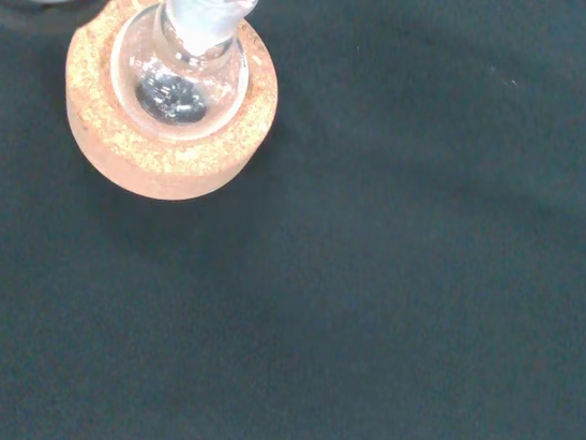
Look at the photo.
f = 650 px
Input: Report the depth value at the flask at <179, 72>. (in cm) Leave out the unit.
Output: 22.7
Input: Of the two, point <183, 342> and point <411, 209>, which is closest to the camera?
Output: point <183, 342>
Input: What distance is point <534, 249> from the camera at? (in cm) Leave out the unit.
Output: 31.1
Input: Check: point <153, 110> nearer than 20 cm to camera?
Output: No.
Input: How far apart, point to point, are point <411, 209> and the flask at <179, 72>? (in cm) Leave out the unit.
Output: 12.5
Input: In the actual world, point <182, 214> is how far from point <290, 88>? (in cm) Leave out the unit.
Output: 7.7
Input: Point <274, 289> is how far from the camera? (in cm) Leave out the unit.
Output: 26.5
